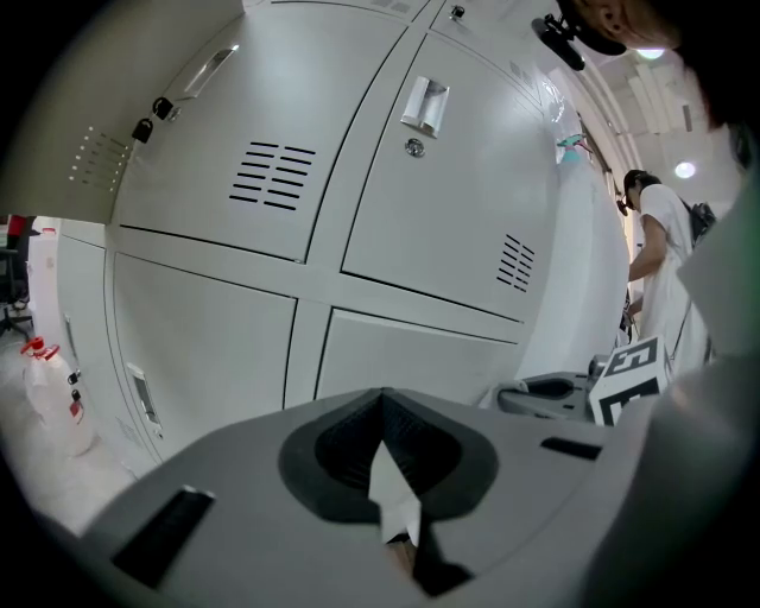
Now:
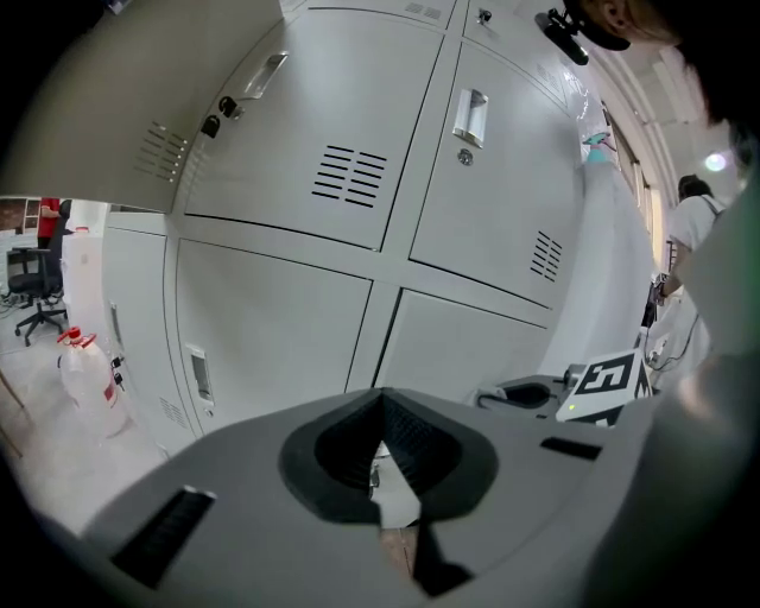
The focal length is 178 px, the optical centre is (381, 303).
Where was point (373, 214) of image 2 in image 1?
[296, 218]
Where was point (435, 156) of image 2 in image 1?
[376, 147]
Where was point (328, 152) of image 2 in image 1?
[250, 149]
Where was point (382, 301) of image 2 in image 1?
[311, 322]
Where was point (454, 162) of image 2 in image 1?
[400, 153]
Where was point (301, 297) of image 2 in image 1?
[222, 318]
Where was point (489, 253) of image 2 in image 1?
[444, 261]
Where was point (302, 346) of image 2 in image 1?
[230, 371]
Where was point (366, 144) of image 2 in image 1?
[295, 138]
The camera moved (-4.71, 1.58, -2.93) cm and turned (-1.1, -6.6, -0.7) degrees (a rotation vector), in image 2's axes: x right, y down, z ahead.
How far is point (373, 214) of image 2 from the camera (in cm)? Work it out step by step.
In image 1: (296, 218)
Lens distortion: too large to triangulate
Estimated depth ≈ 17.2 cm
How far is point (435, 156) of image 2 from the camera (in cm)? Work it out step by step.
In image 1: (376, 147)
Lens distortion: too large to triangulate
Estimated depth ≈ 16.3 cm
